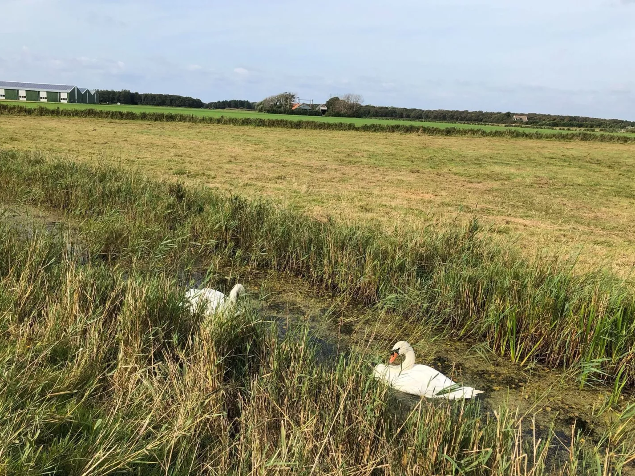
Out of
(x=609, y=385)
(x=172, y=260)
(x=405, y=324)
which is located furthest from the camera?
(x=172, y=260)

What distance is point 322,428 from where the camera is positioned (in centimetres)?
268

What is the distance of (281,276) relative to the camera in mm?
6428

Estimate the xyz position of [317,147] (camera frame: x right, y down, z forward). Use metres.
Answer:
(-0.03, -5.81, 29.36)

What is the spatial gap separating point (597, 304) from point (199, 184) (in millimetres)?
8319

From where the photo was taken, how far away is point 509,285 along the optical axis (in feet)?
16.3

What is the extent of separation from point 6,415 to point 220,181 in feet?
39.3

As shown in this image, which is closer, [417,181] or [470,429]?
[470,429]

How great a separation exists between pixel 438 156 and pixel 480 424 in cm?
2531

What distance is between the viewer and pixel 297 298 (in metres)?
5.73

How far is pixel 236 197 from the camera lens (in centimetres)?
787

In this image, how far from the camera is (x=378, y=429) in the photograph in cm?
285

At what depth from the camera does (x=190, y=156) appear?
788 inches

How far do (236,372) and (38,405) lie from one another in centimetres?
134

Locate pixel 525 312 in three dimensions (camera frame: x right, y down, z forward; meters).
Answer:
(2.13, 0.76, 4.74)

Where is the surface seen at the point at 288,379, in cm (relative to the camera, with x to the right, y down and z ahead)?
(-20, 96, 312)

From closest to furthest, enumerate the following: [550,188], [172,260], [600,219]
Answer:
[172,260] < [600,219] < [550,188]

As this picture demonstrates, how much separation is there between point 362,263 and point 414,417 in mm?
3294

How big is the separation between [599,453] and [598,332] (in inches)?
54.9

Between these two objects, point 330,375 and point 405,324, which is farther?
point 405,324

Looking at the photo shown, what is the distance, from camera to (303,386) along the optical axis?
2956mm

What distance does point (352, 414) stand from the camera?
2.75 m

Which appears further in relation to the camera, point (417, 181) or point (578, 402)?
point (417, 181)
